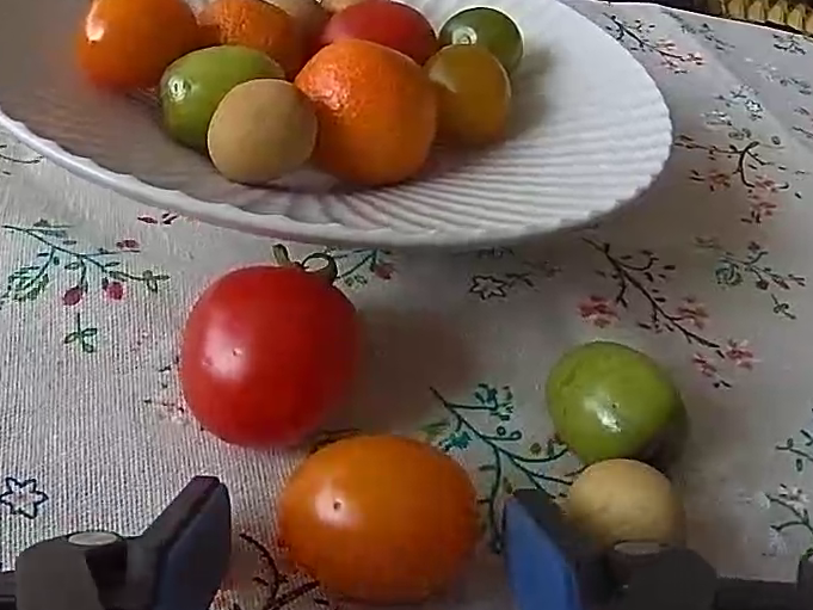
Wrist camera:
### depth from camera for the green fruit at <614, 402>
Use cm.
Estimated at 17.6 centimetres.

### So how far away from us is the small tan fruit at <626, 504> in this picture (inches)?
It's 6.1 inches away.

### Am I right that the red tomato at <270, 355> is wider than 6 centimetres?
Nope

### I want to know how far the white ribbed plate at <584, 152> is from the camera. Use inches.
The camera is 9.4 inches from the white ribbed plate at <584, 152>.

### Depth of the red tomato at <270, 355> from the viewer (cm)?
16.5 centimetres from the camera.

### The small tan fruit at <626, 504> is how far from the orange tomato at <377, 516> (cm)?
About 4.6 centimetres.

